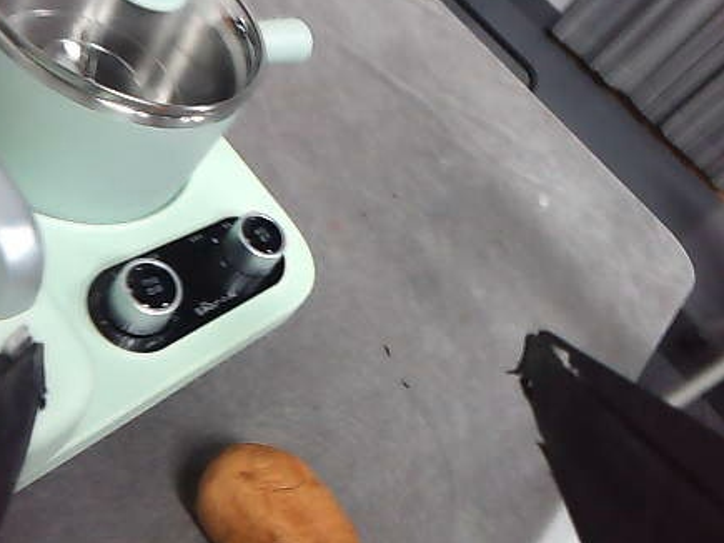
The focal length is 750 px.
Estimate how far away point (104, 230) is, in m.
0.41
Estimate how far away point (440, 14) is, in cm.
97.3
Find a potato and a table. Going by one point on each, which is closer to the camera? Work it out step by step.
Potato: pixel (277, 510), depth ≈ 37.2 cm
Table: pixel (440, 195), depth ≈ 69.6 cm
Comparison: 37.2 < 69.6
Closer to the camera: potato
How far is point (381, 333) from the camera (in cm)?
54.3
